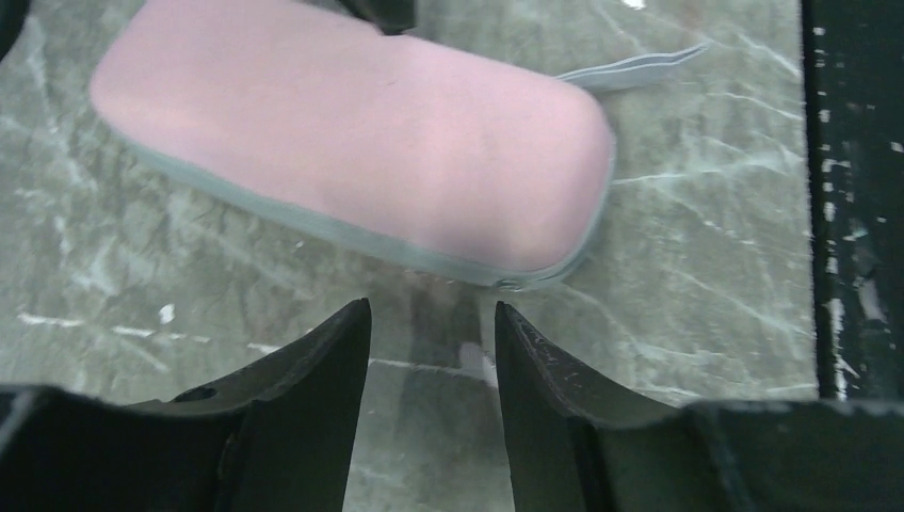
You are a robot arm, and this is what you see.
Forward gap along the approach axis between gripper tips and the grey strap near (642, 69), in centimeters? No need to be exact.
Roughly 11 centimeters

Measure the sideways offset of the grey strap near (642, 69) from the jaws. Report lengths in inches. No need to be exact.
Right by 3 inches

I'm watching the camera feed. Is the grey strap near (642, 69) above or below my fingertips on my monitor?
Above

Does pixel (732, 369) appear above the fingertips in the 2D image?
No

